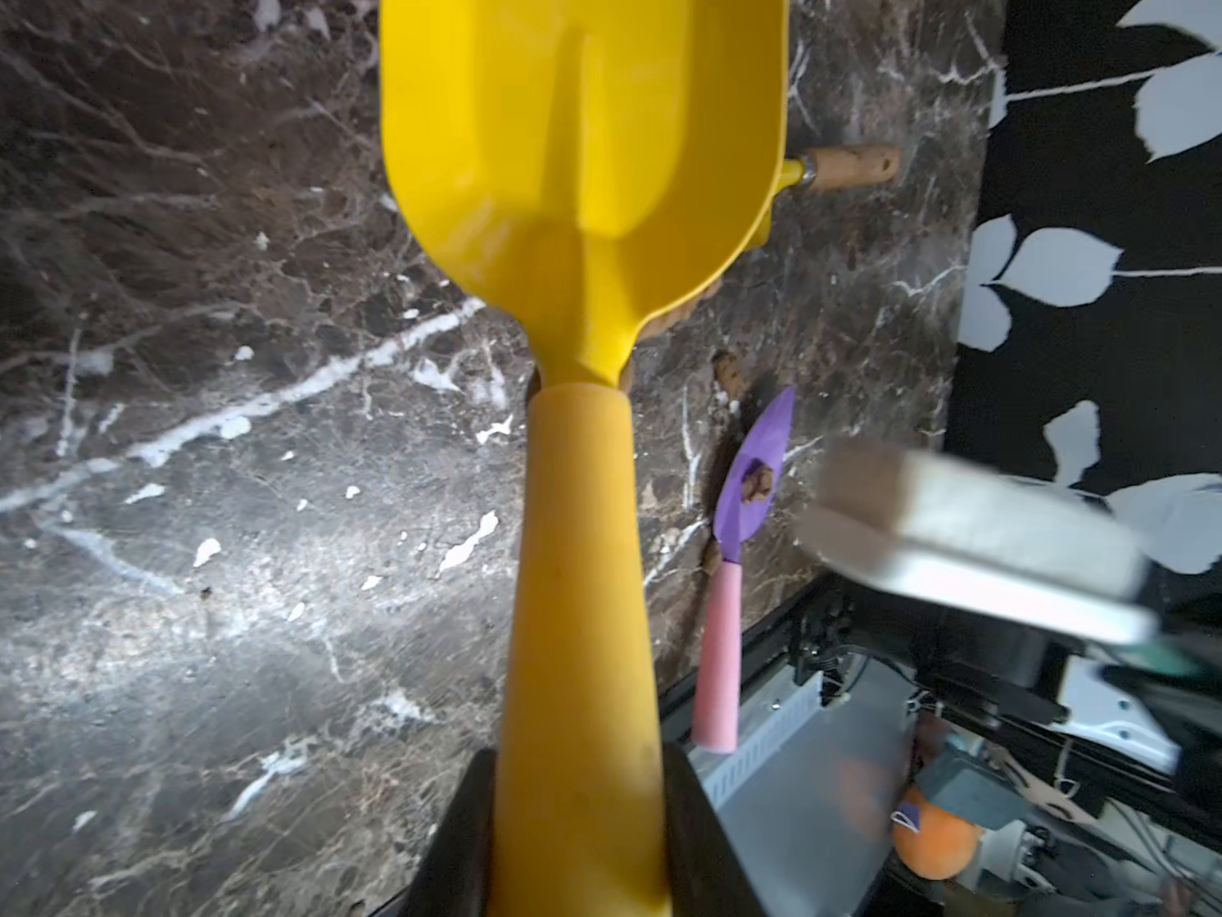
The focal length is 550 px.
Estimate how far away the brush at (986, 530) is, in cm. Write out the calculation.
True size ≈ 2.8 cm
Edge pixels: (968, 611), (1000, 475)
Size in the image = √((1000 − 968)² + (611 − 475)²) = 140 px
Distance from the camera = focal length × true size / size in the image = 550 × 2.8 / 140 = 11.0 cm
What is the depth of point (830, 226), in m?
0.382
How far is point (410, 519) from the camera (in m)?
0.209
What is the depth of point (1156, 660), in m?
0.153
